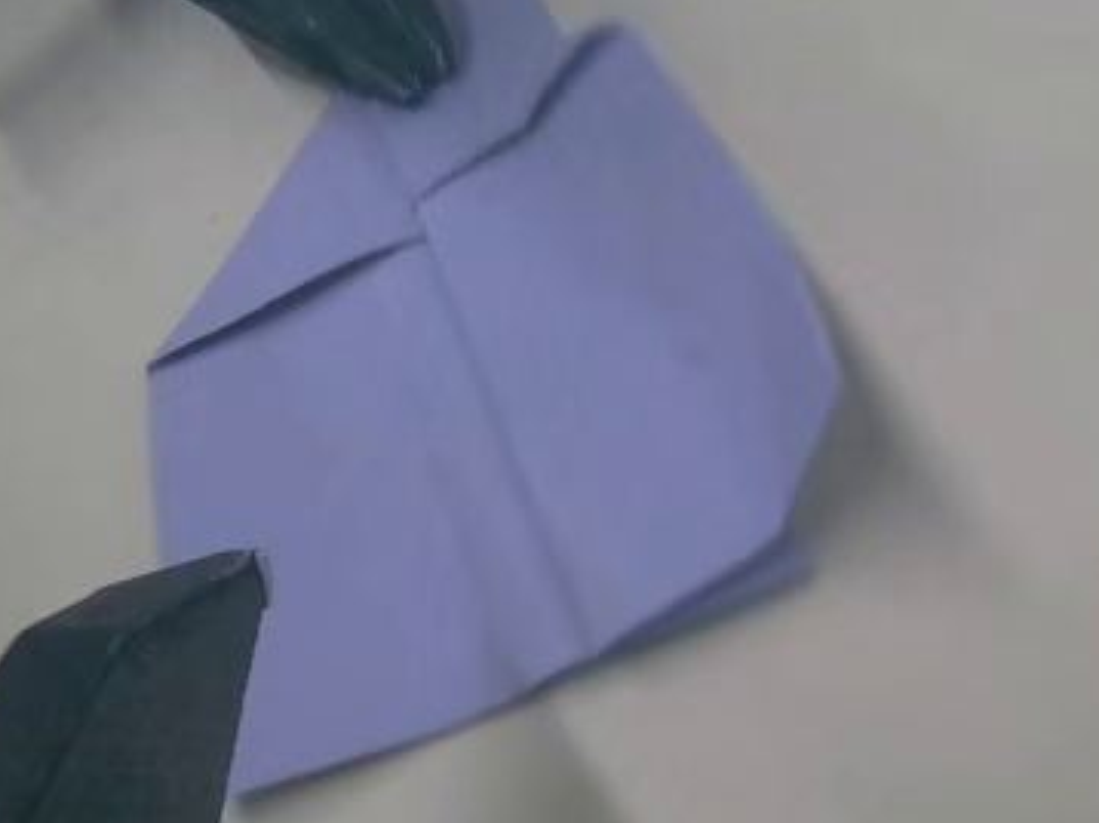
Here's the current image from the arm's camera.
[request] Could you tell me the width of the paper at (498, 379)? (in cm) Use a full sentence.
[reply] The true width of the paper at (498, 379) is 9.1 cm.
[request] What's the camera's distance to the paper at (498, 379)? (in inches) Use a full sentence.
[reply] The distance between the lens and the paper at (498, 379) is 6.3 in.
